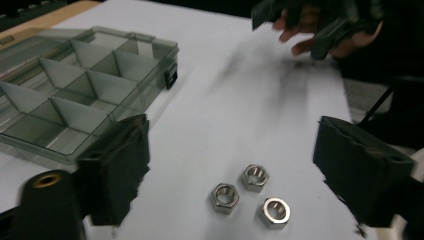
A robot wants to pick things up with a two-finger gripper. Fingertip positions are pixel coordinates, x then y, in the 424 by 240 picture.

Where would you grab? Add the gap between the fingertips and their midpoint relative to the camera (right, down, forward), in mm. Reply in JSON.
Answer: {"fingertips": [[236, 168], [274, 187]], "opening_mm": 37, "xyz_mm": [39, 52, 198]}

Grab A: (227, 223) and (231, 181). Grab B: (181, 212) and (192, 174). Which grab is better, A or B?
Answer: A

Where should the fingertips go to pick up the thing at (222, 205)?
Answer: [[199, 192], [250, 208]]

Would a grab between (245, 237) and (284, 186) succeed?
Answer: Yes

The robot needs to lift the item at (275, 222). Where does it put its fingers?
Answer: [[246, 218], [300, 211]]

